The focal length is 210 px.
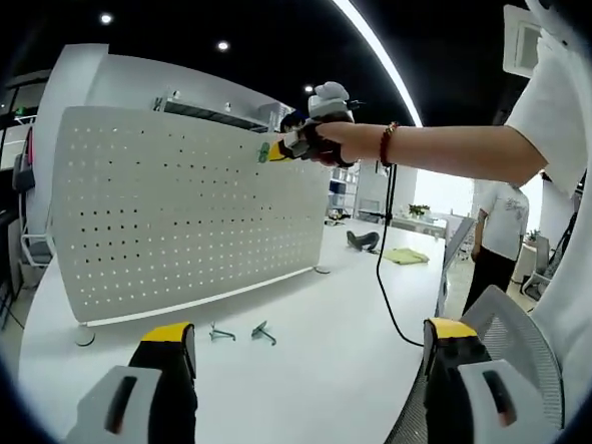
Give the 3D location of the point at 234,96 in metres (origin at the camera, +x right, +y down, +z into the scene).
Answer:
(-0.962, -1.931, 2.766)

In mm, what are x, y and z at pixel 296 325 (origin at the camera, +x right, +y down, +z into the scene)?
(-2, 204, 385)

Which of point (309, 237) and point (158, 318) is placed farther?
point (309, 237)

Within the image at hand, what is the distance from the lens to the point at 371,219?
2.266 meters

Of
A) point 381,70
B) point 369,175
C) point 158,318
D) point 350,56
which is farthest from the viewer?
point 369,175

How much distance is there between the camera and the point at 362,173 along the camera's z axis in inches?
200.04

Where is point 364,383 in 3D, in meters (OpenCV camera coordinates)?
(0.099, 0.241, 0.236)

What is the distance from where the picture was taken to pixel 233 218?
1.435 ft

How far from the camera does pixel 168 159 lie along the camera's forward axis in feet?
1.001

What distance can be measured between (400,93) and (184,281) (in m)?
3.219

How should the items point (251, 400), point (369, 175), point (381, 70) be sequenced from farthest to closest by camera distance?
1. point (369, 175)
2. point (381, 70)
3. point (251, 400)

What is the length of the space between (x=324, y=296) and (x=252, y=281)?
185 mm

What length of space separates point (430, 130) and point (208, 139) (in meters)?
0.368

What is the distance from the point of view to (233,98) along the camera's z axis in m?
2.766

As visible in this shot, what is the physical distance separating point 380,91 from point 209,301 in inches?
158.62

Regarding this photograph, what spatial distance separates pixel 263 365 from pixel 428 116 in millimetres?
4831

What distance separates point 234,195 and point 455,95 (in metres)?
3.955

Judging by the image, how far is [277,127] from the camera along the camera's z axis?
2897 mm

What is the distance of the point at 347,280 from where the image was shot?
63.1 centimetres

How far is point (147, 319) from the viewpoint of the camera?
0.300 metres

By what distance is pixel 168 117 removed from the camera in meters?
0.282

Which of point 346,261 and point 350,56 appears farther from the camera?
point 350,56

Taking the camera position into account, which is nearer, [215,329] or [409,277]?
[215,329]
